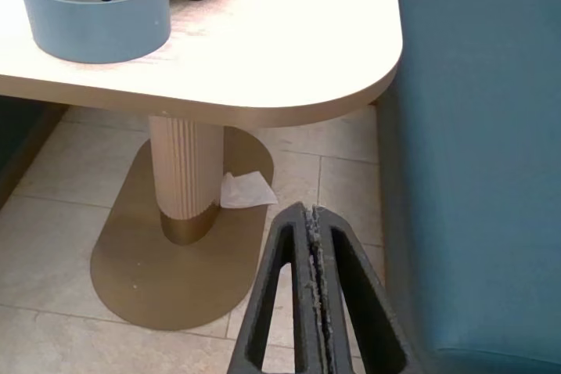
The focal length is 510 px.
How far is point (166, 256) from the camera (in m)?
1.218
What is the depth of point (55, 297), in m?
1.122
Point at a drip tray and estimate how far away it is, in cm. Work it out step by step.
Location: (96, 9)
Edges: (26, 12), (170, 12)
Size in pixels = 170 - 26 = 144 px
Actual size ~ 11.3 cm
Distance = focal length * actual size / size in pixels = 510 * 11.3 / 144 = 40.0 cm
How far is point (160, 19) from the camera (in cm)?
42.1
